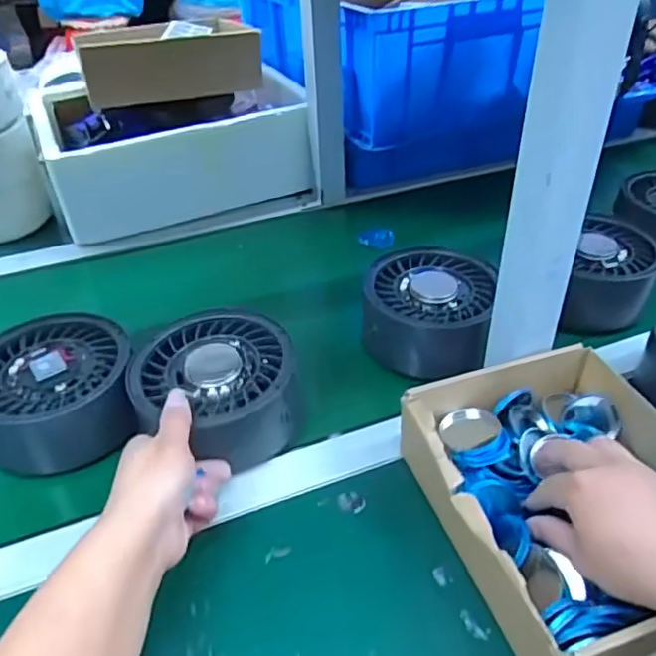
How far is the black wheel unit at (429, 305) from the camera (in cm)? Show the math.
Edges: (362, 312), (492, 312)
Actual span ≈ 13.3 cm
Apparent span = 492 − 362 = 130 px
Focal length ≈ 600 px
Depth = focal length × actual span ÷ apparent span = 600 × 13.3 ÷ 130 = 61.4 cm
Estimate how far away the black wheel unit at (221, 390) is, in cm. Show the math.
Edges: (125, 388), (300, 388)
Actual span ≈ 15.4 cm
Apparent span = 300 − 125 = 175 px
Depth = focal length × actual span ÷ apparent span = 600 × 15.4 ÷ 175 = 52.8 cm
